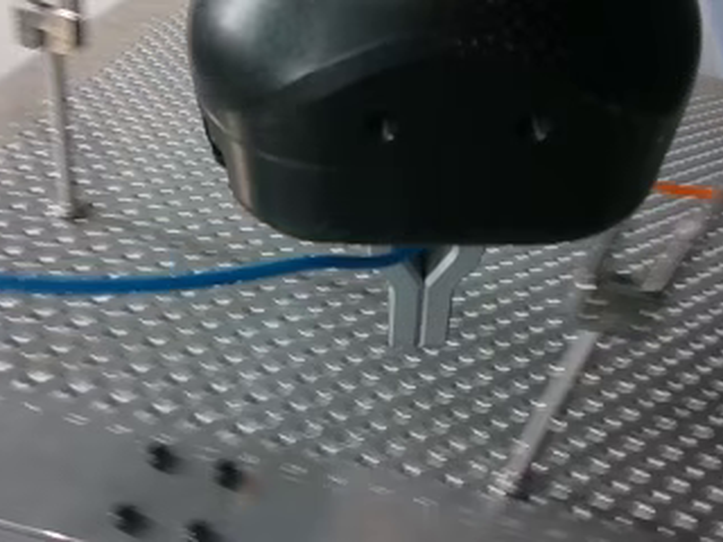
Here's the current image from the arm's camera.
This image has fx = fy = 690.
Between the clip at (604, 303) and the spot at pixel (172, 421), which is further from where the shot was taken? the spot at pixel (172, 421)
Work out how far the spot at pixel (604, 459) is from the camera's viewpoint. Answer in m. 0.338 m
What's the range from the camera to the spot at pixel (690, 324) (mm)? 438 mm
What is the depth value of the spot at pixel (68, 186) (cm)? 41.1 cm
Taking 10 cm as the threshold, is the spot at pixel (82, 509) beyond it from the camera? yep
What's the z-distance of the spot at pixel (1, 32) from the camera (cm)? 148.5 cm
